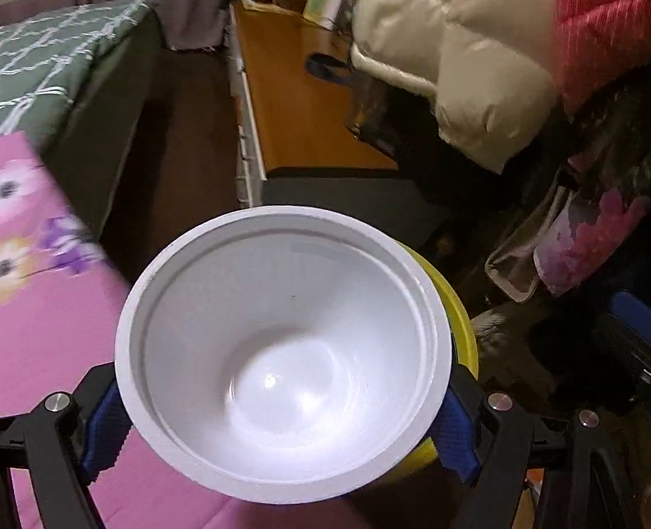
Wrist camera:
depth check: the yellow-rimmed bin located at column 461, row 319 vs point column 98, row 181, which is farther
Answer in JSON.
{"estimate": "point column 98, row 181"}
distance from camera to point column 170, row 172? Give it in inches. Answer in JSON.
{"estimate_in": 56.0}
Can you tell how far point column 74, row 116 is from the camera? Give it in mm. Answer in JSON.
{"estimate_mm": 653}
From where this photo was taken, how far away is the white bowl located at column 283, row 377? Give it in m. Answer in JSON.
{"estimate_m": 0.121}
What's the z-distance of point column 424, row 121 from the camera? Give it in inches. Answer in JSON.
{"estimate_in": 18.8}
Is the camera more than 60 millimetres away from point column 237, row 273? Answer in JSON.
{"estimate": true}
